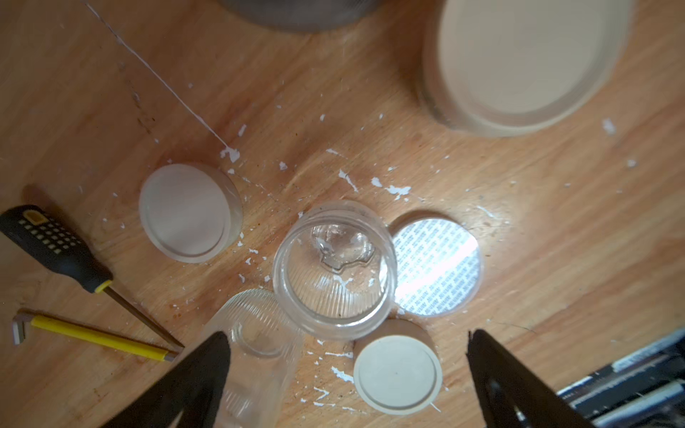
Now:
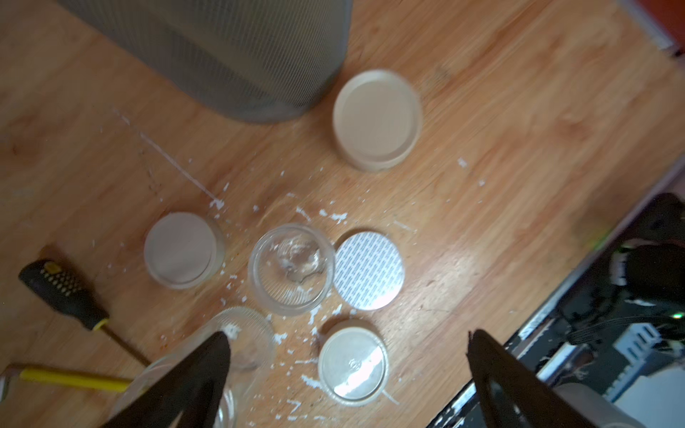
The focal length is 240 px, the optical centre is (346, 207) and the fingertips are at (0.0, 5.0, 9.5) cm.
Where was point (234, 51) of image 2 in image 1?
out of view
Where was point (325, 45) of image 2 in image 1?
out of view
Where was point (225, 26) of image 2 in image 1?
out of view
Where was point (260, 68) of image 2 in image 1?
out of view
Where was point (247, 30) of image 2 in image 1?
out of view
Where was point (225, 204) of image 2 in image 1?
[241, 155]
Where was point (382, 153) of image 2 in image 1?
[515, 110]
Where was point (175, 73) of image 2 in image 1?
out of view
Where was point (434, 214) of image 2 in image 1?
[540, 201]
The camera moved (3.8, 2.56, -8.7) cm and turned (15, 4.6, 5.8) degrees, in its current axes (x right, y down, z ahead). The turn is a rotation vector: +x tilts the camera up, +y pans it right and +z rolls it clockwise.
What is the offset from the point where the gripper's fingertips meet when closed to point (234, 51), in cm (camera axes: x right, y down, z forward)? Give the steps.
In image 1: out of view, so can't triangulate
Depth by eye ≈ 16.9 cm
Right of the camera ≈ -7.9 cm
Down from the camera ≈ -10.3 cm
From the fingertips = (right, down, depth) - fingertips = (-7.9, -10.3, 16.9) - (0.0, 5.0, 9.5) = (-7.9, -15.3, 7.4) cm
Between the fingers? no
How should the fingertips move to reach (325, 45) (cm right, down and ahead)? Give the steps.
In image 1: out of view, so can't triangulate
Depth by eye ≈ 21.2 cm
Right of the camera ≈ -1.9 cm
Down from the camera ≈ -13.3 cm
From the fingertips = (right, down, depth) - fingertips = (-1.9, -13.3, 21.2) - (0.0, 5.0, 9.5) = (-1.9, -18.3, 11.7) cm
Between the fingers? no
